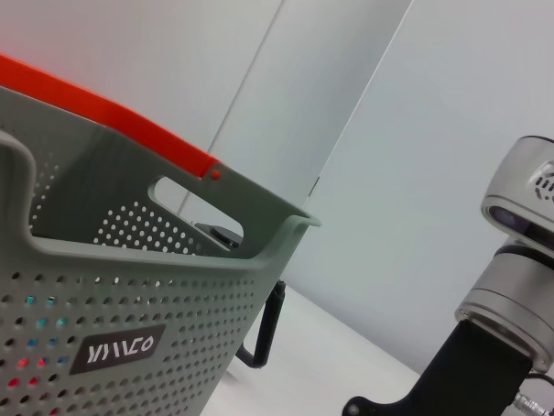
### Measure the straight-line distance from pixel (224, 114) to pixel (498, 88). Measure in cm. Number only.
49.5

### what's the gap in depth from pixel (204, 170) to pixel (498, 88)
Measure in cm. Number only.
43.3

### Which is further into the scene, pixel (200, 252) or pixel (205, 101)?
pixel (205, 101)

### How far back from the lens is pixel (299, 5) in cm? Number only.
72.3

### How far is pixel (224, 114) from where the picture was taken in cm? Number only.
69.8

